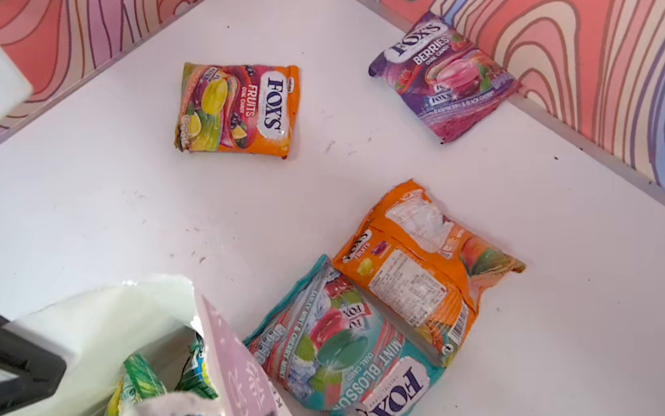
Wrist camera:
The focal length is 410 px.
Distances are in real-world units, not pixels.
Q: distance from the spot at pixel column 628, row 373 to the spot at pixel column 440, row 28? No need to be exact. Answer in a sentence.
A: The Euclidean distance from the spot at pixel column 628, row 373 to the spot at pixel column 440, row 28 measures 0.41 metres.
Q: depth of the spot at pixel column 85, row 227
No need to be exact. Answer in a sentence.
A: The range from the camera to the spot at pixel column 85, row 227 is 0.44 metres.
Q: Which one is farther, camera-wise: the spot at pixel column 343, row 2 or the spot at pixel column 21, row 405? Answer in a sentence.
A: Depth comparison of the spot at pixel column 343, row 2 and the spot at pixel column 21, row 405: the farther is the spot at pixel column 343, row 2.
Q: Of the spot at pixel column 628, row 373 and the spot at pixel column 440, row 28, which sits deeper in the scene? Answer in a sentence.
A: Seen from the camera, of the spot at pixel column 628, row 373 and the spot at pixel column 440, row 28 the further one is the spot at pixel column 440, row 28.
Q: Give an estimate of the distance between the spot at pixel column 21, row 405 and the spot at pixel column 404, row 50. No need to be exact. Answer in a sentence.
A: In the real scene, the spot at pixel column 21, row 405 and the spot at pixel column 404, row 50 are separated by 0.53 metres, point to point.
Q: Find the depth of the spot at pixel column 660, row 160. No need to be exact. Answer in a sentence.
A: The depth of the spot at pixel column 660, row 160 is 0.54 metres.
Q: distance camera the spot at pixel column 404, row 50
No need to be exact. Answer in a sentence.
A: From where the picture was taken, the spot at pixel column 404, row 50 is about 0.56 metres away.
